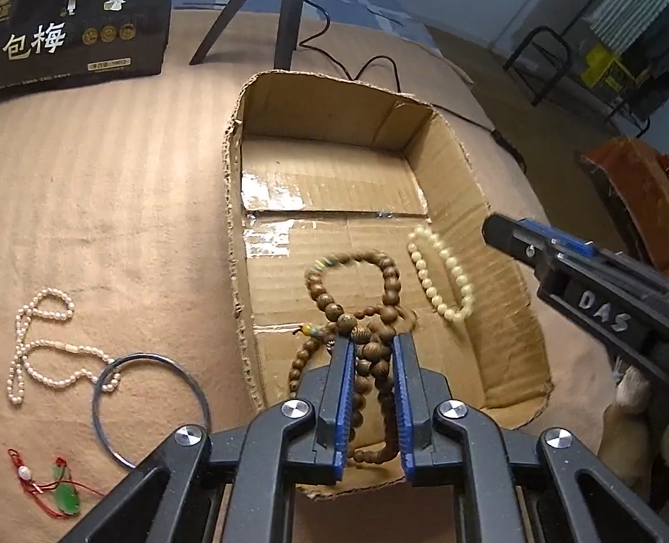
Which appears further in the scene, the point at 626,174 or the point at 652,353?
the point at 626,174

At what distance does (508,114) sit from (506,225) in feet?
4.596

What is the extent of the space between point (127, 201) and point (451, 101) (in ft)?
1.366

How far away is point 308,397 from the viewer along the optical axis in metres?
0.091

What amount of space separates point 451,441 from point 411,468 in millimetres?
13

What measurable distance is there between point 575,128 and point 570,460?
2162 millimetres

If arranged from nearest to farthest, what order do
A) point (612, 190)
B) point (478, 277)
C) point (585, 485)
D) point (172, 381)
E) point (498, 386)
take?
point (585, 485) < point (172, 381) < point (498, 386) < point (478, 277) < point (612, 190)

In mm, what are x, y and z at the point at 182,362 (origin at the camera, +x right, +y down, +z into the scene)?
(-88, 53, 181)

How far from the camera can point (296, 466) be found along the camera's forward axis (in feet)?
0.229

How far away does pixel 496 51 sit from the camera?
1.638 meters

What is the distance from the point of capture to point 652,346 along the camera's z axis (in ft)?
0.228

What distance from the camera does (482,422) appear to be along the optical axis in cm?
7.3

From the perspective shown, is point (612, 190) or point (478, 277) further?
point (612, 190)

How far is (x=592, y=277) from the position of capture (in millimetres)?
87

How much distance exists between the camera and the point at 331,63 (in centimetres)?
36.4

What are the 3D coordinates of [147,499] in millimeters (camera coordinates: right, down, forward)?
(-42, 49, 54)

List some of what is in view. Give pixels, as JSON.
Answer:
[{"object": "pale bead bracelet", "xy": [441, 274]}, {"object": "tan blanket", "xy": [62, 193]}, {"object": "black snack bag", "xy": [73, 8]}, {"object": "thin metal bangle", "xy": [149, 409]}, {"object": "pearl necklace", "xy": [42, 344]}, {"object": "brown wooden bead strand", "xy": [365, 305]}]

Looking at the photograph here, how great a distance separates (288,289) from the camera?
8.56 inches
